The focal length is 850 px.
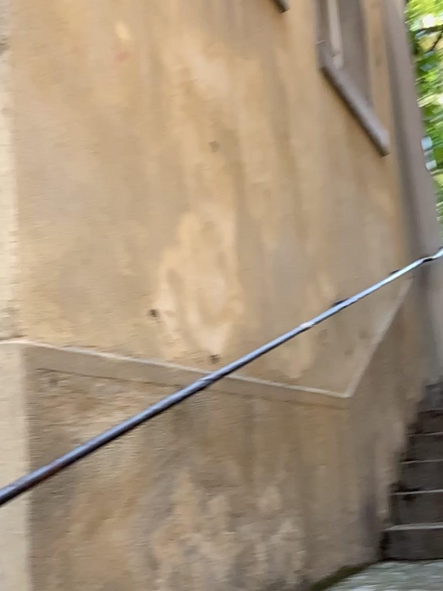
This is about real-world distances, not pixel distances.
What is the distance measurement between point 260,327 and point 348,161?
6.41ft

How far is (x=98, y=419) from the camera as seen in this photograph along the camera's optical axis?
196cm

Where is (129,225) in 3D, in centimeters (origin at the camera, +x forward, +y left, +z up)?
(231, 25, 19)

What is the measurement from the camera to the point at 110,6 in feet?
8.06

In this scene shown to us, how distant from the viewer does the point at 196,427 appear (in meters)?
2.42

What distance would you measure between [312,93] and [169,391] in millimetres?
2443

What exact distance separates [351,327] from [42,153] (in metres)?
2.41

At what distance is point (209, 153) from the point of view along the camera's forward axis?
9.60 ft

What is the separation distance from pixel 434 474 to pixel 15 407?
3157 millimetres

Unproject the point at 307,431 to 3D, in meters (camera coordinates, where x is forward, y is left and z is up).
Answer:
(3.31, -0.34, -0.53)

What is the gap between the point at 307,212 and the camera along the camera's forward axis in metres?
3.90

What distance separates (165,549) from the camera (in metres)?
2.12

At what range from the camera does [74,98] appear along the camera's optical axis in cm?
219

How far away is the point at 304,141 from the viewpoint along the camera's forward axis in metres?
4.02

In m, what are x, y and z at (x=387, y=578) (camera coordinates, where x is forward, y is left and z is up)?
(3.01, -0.60, -1.02)

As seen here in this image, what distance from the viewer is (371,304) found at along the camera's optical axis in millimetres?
4529
